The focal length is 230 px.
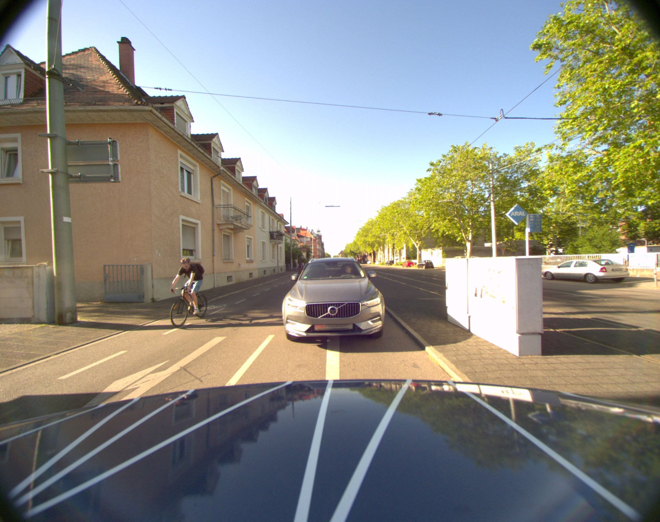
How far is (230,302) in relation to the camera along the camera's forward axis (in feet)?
34.4

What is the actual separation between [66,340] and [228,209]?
10491mm

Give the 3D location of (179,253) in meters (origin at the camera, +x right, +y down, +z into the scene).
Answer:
(-7.19, -0.48, 10.95)

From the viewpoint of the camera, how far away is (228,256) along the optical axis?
16.6 m

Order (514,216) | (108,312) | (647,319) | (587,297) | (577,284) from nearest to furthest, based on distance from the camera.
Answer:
(647,319) → (108,312) → (587,297) → (577,284) → (514,216)

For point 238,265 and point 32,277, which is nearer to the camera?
point 32,277

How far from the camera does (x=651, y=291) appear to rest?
10.8 metres

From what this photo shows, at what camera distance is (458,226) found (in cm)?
2980

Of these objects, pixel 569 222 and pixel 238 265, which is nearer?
pixel 238 265

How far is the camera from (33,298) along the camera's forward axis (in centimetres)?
578

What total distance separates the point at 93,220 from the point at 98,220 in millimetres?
230

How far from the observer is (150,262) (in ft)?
30.3

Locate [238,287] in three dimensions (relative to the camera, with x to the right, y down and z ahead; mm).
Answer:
(-6122, 1574, 15369)

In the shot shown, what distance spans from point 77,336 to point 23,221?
25.9 feet

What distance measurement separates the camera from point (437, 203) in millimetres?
27189

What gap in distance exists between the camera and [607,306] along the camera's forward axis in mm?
6925

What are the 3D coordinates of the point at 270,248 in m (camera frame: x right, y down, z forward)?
(-7.00, -1.75, 26.73)

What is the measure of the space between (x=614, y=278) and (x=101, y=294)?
83.7 ft

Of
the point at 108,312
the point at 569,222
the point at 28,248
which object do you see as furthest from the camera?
the point at 569,222

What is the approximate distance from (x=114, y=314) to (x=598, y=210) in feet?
195

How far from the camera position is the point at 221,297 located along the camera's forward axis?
1132cm

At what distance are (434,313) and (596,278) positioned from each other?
14232 millimetres

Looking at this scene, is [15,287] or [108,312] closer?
[15,287]
